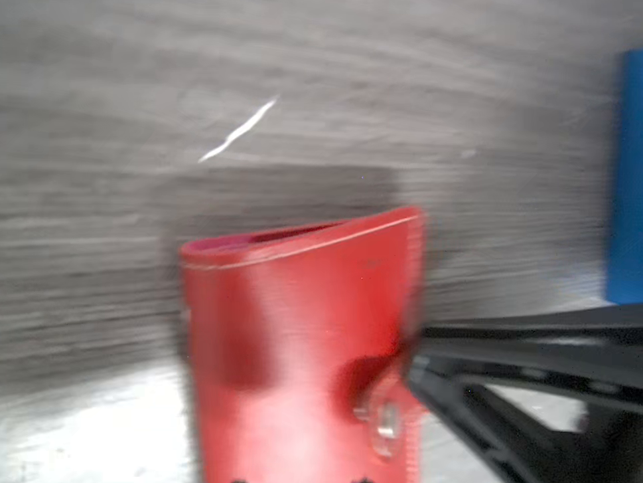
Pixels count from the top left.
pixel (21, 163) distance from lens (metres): 0.090
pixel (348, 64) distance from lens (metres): 0.126
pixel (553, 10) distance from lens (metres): 0.165
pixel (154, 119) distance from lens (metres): 0.102
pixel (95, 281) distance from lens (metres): 0.102
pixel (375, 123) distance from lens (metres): 0.134
